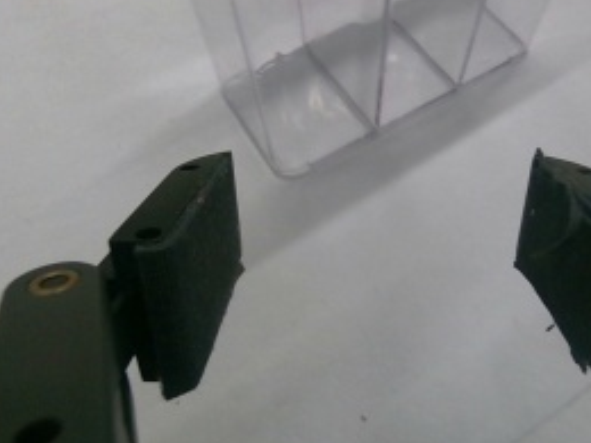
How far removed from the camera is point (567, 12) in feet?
0.687

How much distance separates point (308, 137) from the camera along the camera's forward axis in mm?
189

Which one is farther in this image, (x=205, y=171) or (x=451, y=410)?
(x=451, y=410)

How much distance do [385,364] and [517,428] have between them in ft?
0.139

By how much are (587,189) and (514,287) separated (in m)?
0.077

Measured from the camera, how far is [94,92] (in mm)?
208

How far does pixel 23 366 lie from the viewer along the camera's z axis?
6.2 centimetres

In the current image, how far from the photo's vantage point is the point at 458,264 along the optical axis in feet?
0.528

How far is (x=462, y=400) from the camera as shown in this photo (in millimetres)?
141

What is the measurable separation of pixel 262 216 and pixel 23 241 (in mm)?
81

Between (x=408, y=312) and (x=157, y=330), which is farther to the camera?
(x=408, y=312)

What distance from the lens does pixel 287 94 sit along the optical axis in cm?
19.9

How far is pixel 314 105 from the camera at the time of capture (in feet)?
0.643

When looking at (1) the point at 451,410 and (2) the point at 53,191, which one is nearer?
(1) the point at 451,410

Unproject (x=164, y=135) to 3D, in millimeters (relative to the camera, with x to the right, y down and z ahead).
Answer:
(-49, -33, 194)

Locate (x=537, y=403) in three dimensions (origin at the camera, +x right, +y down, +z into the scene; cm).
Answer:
(7.3, 5.5, 13.9)

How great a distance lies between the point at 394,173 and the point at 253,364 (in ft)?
0.274
